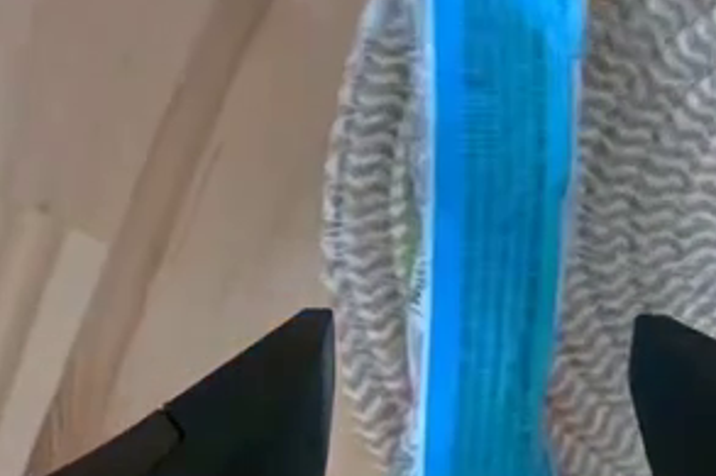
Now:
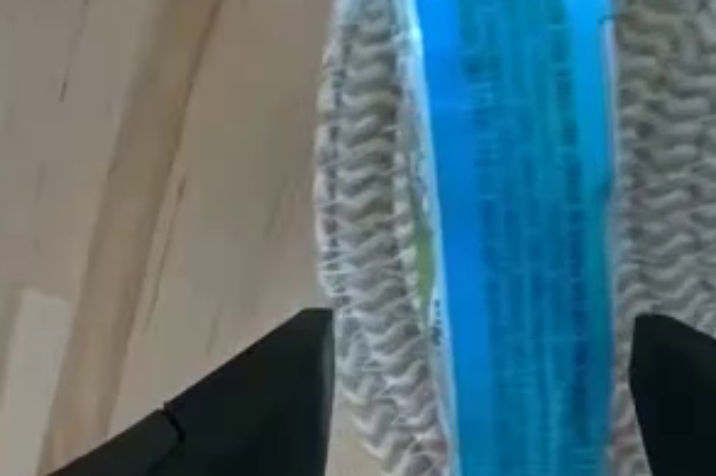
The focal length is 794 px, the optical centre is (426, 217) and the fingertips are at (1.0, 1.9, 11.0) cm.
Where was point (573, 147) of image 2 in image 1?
[541, 153]
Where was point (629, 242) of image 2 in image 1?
[578, 240]
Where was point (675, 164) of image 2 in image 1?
[620, 179]
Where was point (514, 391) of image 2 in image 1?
[477, 341]
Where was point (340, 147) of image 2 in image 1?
[352, 137]
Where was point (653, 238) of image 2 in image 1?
[598, 238]
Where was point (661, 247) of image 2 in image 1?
[603, 246]
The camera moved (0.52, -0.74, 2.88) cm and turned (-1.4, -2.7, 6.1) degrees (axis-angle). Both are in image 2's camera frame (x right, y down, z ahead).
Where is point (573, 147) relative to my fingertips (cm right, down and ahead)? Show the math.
Match in image 1: (541, 153)
Lens distortion: small
Without the rotation = (541, 153) rotated by (1.4, 2.7, -6.1) degrees = (571, 119)
Parallax in y = 119 - 147 = -28 px
Pixels from centre = 119 - 217 = -98 px
Depth = (focal length · move down - pixels from centre · move ahead) / parallax = (794 · (-0.74) - (-98) · 2.88) / (-28) = (-587.56 - (-282.24)) / (-28) = -305.32 / (-28) = 10.9 cm
Right of the camera = (x - centre x) · depth / focal length = (573 - 426) · 10.9 / 794 = 2.0 cm
Down from the camera = (y - centre y) · depth / focal length = (147 - 217) · 10.9 / 794 = -1.0 cm
Offset = (right, down, depth) - fingertips = (2.0, -1.0, 10.9) - (1.0, 1.9, 11.0) = (1.0, -2.9, -0.1) cm
Would the fingertips close on that exact spot? no
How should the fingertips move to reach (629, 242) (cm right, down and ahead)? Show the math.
Match in image 1: (578, 240)
Lens distortion: small
Without the rotation = (578, 240) rotated by (1.4, 2.7, -6.1) degrees = (618, 202)
Parallax in y = 202 - 242 = -40 px
Pixels from centre = 202 - 217 = -15 px
Depth = (focal length · move down - pixels from centre · move ahead) / parallax = (794 · (-0.74) - (-15) · 2.88) / (-40) = (-587.56 - (-43.2)) / (-40) = -544.36 / (-40) = 13.6 cm
Right of the camera = (x - centre x) · depth / focal length = (629 - 426) · 13.6 / 794 = 3.5 cm
Down from the camera = (y - centre y) · depth / focal length = (242 - 217) · 13.6 / 794 = 0.4 cm
Offset = (right, down, depth) - fingertips = (3.5, 0.4, 13.6) - (1.0, 1.9, 11.0) = (2.5, -1.5, 2.6) cm
Would the fingertips close on that exact spot? no
